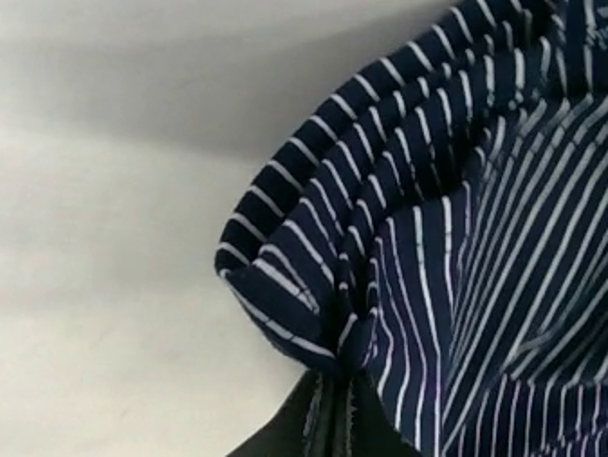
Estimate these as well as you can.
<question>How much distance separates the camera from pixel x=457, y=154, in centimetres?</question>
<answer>about 16.9 cm</answer>
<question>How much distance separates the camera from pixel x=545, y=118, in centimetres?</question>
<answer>about 17.0 cm</answer>
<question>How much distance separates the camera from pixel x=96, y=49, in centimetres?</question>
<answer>about 14.6 cm</answer>
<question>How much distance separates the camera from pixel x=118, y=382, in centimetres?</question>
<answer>about 22.0 cm</answer>
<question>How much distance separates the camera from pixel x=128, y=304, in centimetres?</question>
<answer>about 19.7 cm</answer>
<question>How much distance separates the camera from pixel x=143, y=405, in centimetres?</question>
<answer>about 23.2 cm</answer>
